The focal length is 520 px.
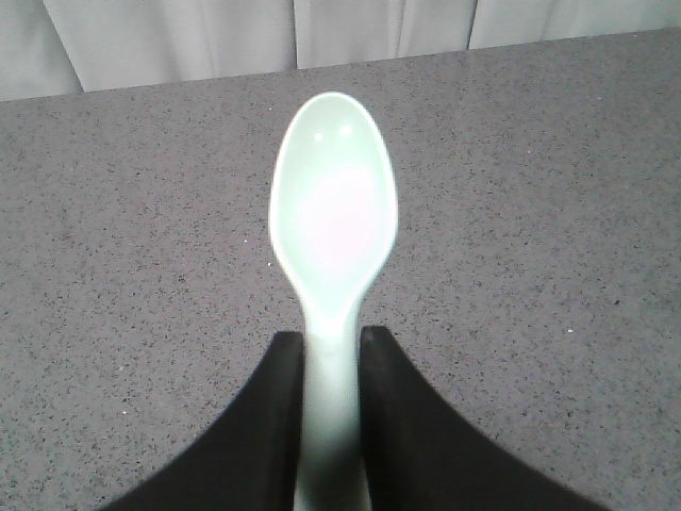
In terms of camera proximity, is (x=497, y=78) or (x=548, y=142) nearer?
(x=548, y=142)

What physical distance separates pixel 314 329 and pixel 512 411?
0.340 m

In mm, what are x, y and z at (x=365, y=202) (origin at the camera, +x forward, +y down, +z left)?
(132, -7, -10)

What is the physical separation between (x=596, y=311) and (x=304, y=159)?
1.338 ft

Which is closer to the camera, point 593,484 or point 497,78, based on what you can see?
point 593,484

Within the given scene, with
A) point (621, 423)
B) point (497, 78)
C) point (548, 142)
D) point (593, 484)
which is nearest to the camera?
point (593, 484)

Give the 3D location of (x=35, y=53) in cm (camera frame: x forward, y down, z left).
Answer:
(63.4, -21.4, 35.0)

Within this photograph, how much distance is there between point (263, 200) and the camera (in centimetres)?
54.9

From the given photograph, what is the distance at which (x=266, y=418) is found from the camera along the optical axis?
0.080 metres

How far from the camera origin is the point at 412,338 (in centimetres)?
44.4

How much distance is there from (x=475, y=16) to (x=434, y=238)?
0.339m

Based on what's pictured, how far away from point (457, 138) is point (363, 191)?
0.494 meters

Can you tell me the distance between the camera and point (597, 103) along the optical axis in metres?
0.624

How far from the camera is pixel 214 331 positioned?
1.503ft

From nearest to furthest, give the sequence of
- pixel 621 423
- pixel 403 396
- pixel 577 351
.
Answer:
pixel 403 396 < pixel 621 423 < pixel 577 351

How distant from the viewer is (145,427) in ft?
1.342

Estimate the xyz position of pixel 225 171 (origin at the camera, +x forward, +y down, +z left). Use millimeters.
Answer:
(580, -67, 113)

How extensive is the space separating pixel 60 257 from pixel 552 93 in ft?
1.910

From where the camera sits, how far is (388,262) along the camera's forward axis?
49.4 cm

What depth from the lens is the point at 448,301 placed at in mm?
466

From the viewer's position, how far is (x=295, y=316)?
46.3 centimetres

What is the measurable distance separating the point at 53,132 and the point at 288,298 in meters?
0.376

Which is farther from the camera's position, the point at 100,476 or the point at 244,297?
the point at 244,297
